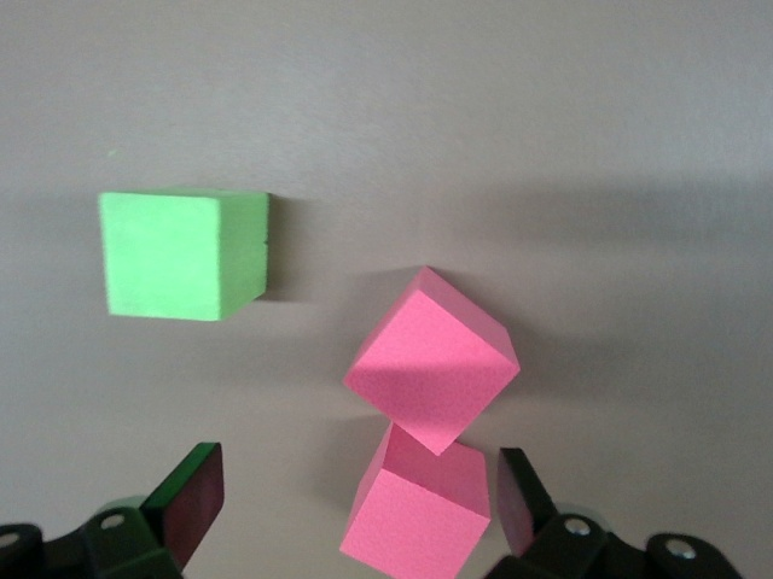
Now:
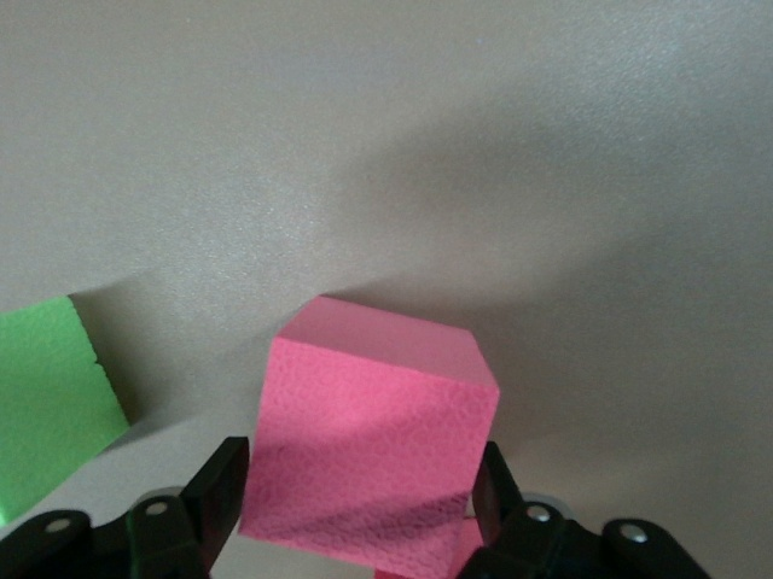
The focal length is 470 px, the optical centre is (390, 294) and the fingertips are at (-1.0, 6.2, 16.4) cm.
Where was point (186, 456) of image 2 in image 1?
[293, 325]
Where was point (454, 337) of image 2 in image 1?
[498, 327]
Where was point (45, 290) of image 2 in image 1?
[252, 182]
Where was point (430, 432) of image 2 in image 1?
[473, 374]
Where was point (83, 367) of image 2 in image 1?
[257, 242]
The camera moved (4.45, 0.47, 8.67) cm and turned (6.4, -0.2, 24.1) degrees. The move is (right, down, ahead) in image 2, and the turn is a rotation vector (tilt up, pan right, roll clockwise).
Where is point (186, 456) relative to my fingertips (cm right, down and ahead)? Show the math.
Match in image 1: (293, 325)
Lens distortion: small
Without the rotation = (293, 325) rotated by (-6.4, 0.2, -24.1) degrees = (325, 414)
Shift in x = 325 - 186 = 139 px
Pixels from centre = 325 - 390 = -65 px
Depth = (focal length * move right - pixels from centre * move ahead) / shift = (470 * 4.45 - (-65) * 8.67) / 139 = (2091.5 - (-563.55)) / 139 = 2655.05 / 139 = 19.1 cm
Right of the camera ~ -8.4 cm
Down from the camera ~ 6.7 cm
Offset = (right, down, depth) - fingertips = (-8.4, 6.7, 19.1) - (-1.0, 6.2, 16.4) = (-7.4, 0.5, 2.7) cm
Would the fingertips close on that exact spot? no
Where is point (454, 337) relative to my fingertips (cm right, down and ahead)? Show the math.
Match in image 1: (498, 327)
Lens distortion: small
Without the rotation = (498, 327) rotated by (-6.4, 0.2, -24.1) degrees = (516, 331)
Shift in x = 516 - 454 = 62 px
Pixels from centre = 516 - 390 = 126 px
Depth = (focal length * move right - pixels from centre * move ahead) / shift = (470 * 4.45 - 126 * 8.67) / 62 = (2091.5 - 1092.42) / 62 = 999.08 / 62 = 16.1 cm
Right of the camera = (x - centre x) * depth / focal length = (454 - 390) * 16.1 / 470 = 2.2 cm
Down from the camera = (y - centre y) * depth / focal length = (337 - 294) * 16.1 / 470 = 1.5 cm
Offset = (right, down, depth) - fingertips = (2.2, 1.5, 16.1) - (-1.0, 6.2, 16.4) = (3.2, -4.7, -0.3) cm
Would the fingertips close on that exact spot? no
